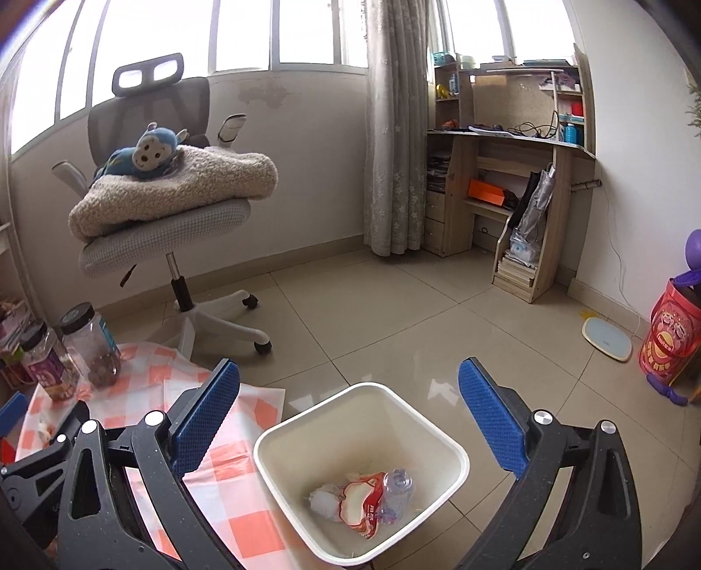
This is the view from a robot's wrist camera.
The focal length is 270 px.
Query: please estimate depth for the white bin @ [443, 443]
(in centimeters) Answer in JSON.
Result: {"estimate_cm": 30.1}
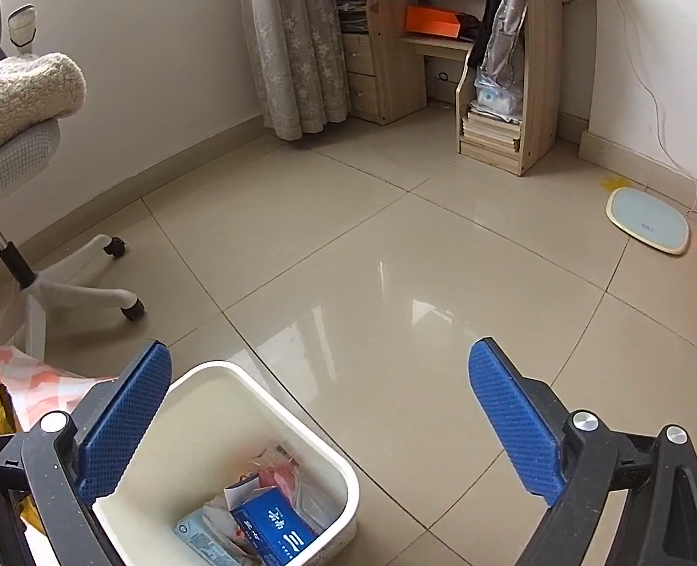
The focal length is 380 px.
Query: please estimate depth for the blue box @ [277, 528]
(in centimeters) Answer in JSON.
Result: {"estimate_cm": 38.1}
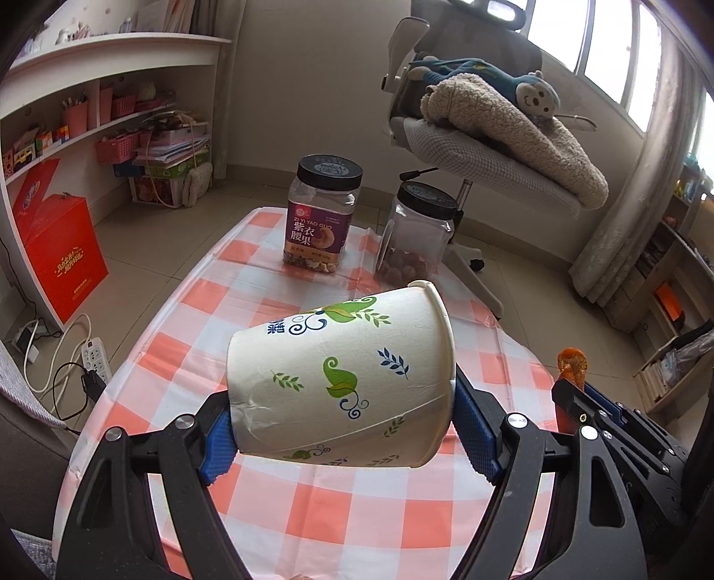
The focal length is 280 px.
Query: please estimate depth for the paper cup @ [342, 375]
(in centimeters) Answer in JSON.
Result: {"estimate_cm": 9.0}
